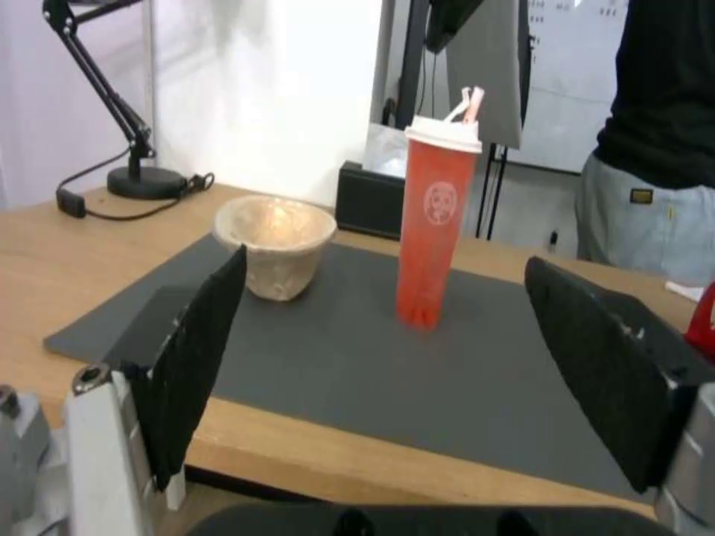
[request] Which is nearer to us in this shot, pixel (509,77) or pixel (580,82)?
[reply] pixel (509,77)
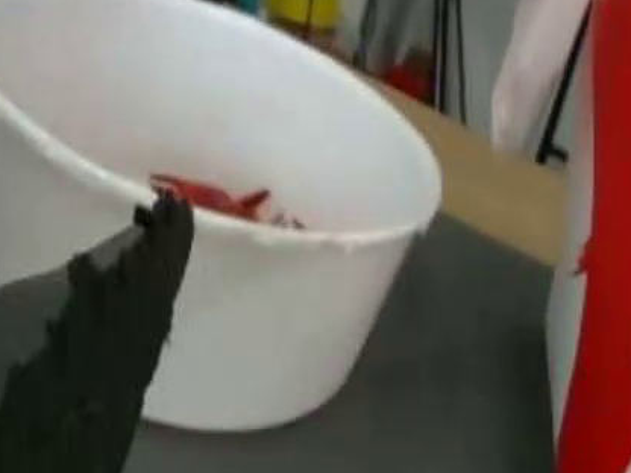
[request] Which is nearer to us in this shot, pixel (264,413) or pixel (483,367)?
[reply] pixel (264,413)
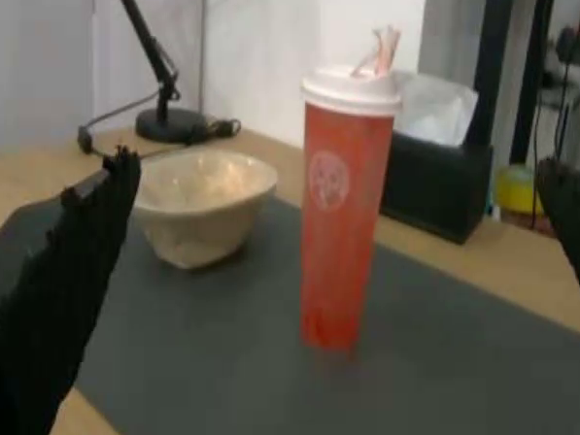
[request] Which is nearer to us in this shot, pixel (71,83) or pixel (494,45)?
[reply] pixel (494,45)
